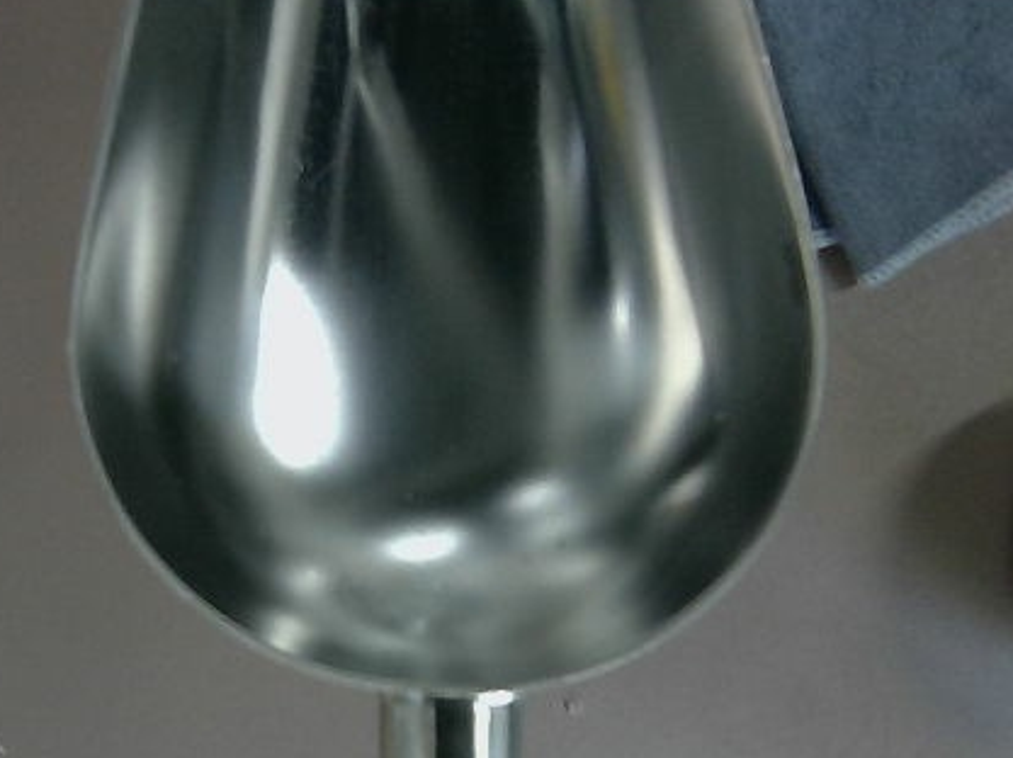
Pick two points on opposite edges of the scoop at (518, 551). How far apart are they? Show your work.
True size ≈ 7.1 cm
Endpoints: (151, 551), (746, 551)
Apparent size = 746 − 151 = 595 px
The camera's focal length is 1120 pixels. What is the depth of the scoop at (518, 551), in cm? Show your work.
Distance = focal length × true size ÷ apparent size = 1120 × 7.1 ÷ 595 = 13.4 cm
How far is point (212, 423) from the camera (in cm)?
12.8
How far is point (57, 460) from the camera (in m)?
0.358
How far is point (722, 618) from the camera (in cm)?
39.5
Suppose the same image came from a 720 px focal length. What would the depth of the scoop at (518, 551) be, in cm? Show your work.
Distance = focal length × true size ÷ apparent size = 720 × 7.1 ÷ 595 = 8.6 cm
